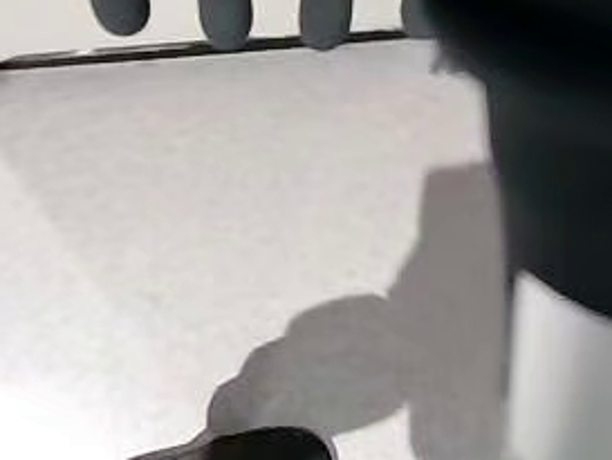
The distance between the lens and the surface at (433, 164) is 632 mm.
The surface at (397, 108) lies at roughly 642 mm from the camera.
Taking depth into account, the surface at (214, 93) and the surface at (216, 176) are 79 mm apart.
